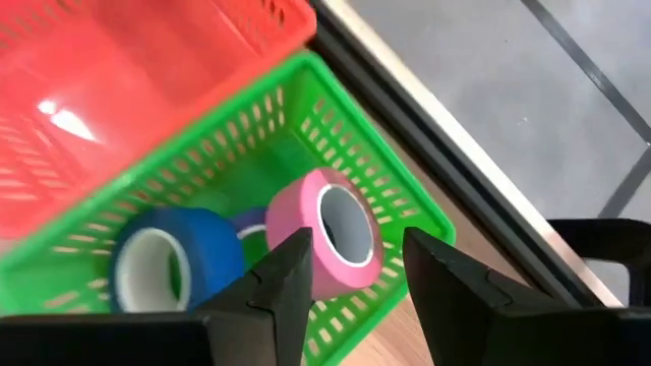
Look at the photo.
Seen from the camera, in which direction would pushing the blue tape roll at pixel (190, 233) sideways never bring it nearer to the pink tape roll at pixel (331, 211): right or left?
Left.
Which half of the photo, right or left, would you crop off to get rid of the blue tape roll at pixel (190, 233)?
Left.
